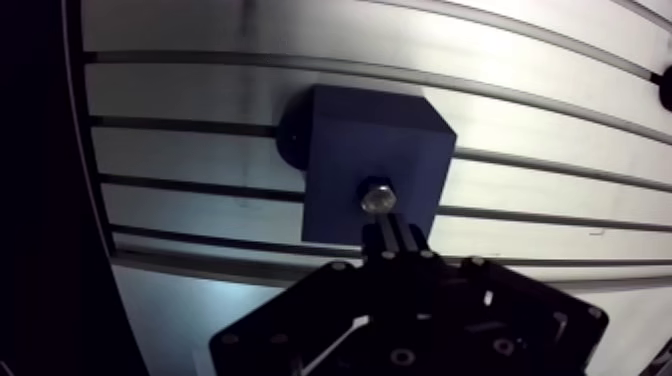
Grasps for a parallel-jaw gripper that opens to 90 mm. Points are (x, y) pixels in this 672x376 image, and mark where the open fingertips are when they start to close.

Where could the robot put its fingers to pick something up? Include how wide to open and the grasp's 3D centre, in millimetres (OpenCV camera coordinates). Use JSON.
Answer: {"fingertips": [[367, 76], [372, 216]], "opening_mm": 88, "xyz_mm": [28, -23, 216]}

